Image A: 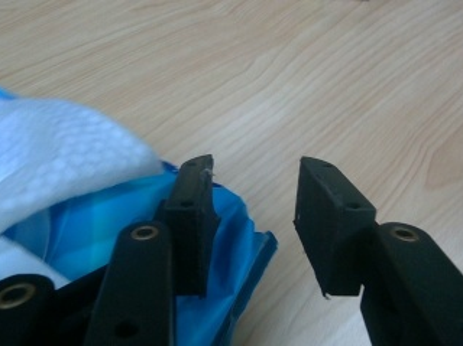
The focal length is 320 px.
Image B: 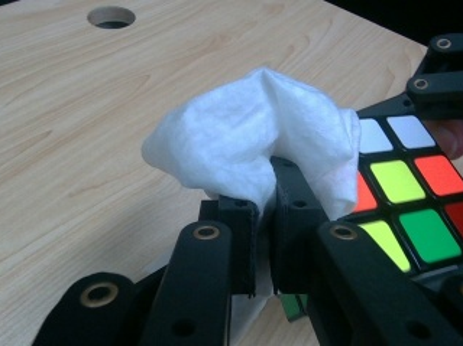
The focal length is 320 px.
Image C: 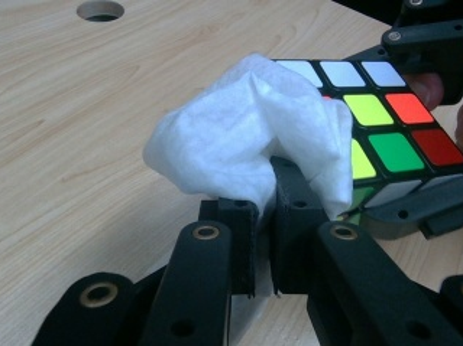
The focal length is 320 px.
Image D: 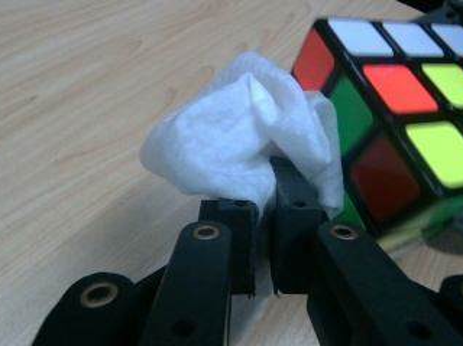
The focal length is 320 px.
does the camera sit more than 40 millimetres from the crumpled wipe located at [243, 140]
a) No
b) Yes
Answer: b) Yes
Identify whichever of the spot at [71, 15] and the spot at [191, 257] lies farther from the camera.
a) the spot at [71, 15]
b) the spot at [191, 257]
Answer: a) the spot at [71, 15]
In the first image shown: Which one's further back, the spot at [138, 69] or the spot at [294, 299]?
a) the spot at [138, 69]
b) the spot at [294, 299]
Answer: a) the spot at [138, 69]
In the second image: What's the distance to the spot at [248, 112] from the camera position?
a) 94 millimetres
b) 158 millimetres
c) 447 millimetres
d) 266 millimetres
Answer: a) 94 millimetres
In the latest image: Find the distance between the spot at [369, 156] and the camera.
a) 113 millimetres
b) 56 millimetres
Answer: a) 113 millimetres
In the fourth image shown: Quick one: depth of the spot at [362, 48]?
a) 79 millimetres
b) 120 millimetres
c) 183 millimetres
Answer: b) 120 millimetres
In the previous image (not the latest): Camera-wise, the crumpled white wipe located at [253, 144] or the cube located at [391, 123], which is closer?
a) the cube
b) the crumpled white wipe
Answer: b) the crumpled white wipe
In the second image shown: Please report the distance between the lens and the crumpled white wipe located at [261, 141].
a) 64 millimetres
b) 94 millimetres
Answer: b) 94 millimetres
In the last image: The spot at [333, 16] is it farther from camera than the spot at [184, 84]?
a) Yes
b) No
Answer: a) Yes
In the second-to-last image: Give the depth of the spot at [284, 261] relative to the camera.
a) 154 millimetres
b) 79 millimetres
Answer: b) 79 millimetres
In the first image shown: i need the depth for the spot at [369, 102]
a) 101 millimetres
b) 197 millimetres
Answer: b) 197 millimetres
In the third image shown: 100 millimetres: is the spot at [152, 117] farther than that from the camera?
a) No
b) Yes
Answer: b) Yes
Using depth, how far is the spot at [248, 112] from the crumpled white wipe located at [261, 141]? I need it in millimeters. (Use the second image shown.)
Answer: 9 millimetres
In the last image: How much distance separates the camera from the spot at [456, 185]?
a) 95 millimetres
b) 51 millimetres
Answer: a) 95 millimetres
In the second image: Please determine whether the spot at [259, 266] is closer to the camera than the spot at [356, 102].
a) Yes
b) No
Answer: a) Yes
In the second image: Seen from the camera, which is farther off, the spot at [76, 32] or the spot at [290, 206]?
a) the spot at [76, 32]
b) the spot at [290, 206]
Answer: a) the spot at [76, 32]
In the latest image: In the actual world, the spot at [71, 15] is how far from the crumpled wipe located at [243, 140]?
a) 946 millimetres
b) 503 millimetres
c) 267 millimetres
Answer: c) 267 millimetres
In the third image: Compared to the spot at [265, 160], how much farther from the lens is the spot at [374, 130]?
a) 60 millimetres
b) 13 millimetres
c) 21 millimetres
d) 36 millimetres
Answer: d) 36 millimetres
